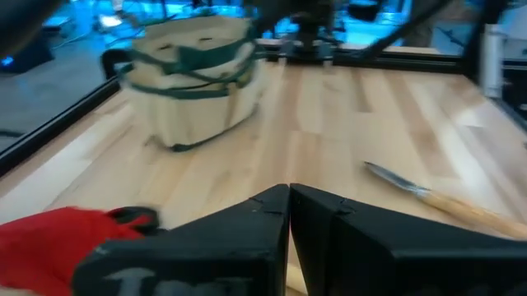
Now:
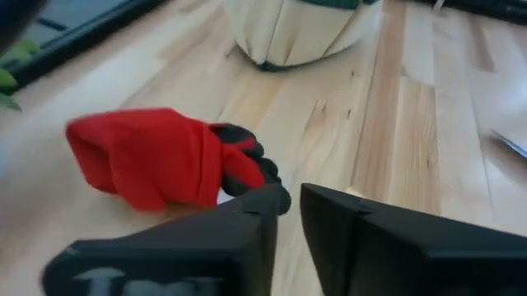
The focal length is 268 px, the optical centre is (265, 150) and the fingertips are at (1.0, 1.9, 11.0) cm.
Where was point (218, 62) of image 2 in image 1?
[137, 151]
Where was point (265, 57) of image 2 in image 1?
[173, 141]
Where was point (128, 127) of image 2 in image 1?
[23, 230]
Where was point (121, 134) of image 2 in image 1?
[14, 238]
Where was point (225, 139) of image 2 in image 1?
[120, 220]
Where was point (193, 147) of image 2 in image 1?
[88, 233]
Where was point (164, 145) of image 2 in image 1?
[62, 237]
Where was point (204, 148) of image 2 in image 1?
[97, 232]
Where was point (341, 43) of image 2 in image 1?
[236, 117]
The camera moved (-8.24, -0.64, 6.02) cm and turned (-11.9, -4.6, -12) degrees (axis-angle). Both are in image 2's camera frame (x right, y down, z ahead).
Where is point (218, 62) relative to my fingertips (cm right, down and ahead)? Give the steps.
Same point in image 1: (137, 151)
Lens distortion: small
Corrected for the turn = (137, 151) rotated by (11.9, 4.6, 12) degrees = (167, 71)
Shift in x = 167 - 218 = -51 px
Pixels from centre = 167 - 265 = -98 px
Depth = (focal length * move right - pixels from centre * move ahead) / shift = (268 * (-8.24) - (-98) * 6.02) / (-51) = (-2208.32 - (-589.96)) / (-51) = -1618.36 / (-51) = 31.7 cm
Right of the camera ≈ -5.6 cm
Down from the camera ≈ -10.6 cm
From the fingertips = (right, down, depth) - fingertips = (-5.6, -10.6, 31.7) - (1.0, 1.9, 11.0) = (-6.6, -12.5, 20.7) cm
Between the fingers? no
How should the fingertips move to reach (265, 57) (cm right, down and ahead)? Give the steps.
Same point in image 1: (173, 141)
Lens distortion: small
Corrected for the turn = (173, 141) rotated by (11.9, 4.6, 12) degrees = (203, 68)
Shift in x = 203 - 265 = -62 px
Pixels from centre = 203 - 265 = -62 px
Depth = (focal length * move right - pixels from centre * move ahead) / shift = (268 * (-8.24) - (-62) * 6.02) / (-62) = (-2208.32 - (-373.24)) / (-62) = -1835.08 / (-62) = 29.6 cm
Right of the camera = (x - centre x) * depth / focal length = (265 - 265) * 29.6 / 268 = 0.0 cm
Down from the camera = (y - centre y) * depth / focal length = (57 - 150) * 29.6 / 268 = -10.3 cm
From the fingertips = (right, down, depth) - fingertips = (0.0, -10.3, 29.6) - (1.0, 1.9, 11.0) = (-1.0, -12.2, 18.6) cm
Between the fingers? no
